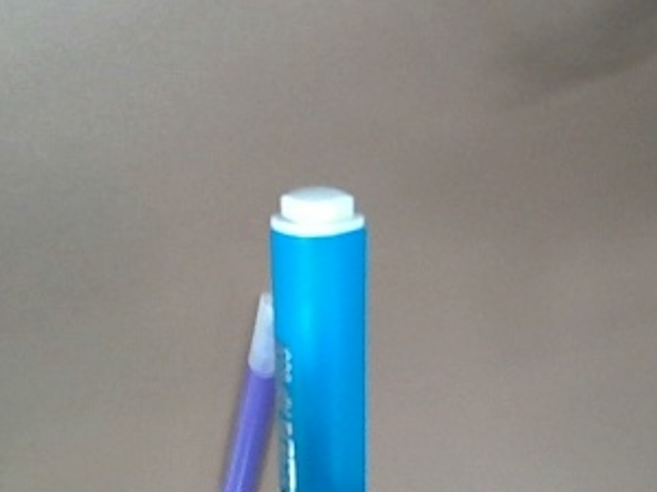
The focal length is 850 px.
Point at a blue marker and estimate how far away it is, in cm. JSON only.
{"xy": [319, 229], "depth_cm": 13.3}
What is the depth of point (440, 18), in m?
0.326
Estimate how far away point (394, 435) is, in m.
0.418
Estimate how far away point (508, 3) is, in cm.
32.2
